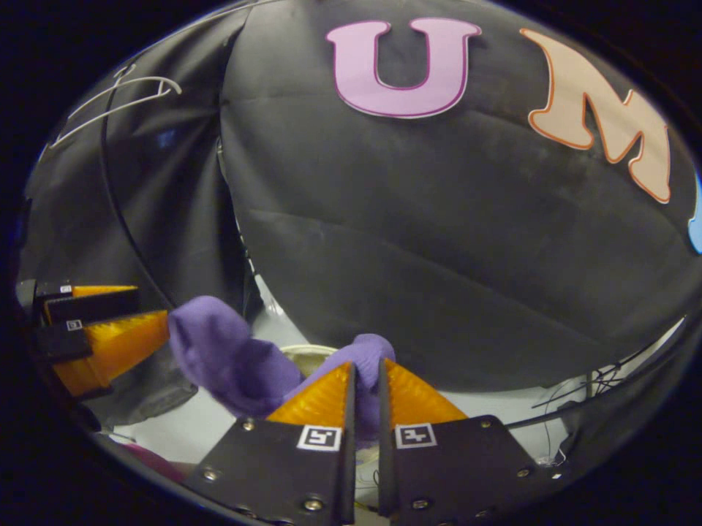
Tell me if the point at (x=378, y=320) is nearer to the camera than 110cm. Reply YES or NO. YES
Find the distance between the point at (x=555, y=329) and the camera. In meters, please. 0.391m
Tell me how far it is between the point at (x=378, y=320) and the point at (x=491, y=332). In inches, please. 12.8in
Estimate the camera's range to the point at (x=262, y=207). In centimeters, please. 61.1cm
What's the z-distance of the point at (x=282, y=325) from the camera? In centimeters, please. 109.2cm
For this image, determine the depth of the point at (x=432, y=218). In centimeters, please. 42.6cm
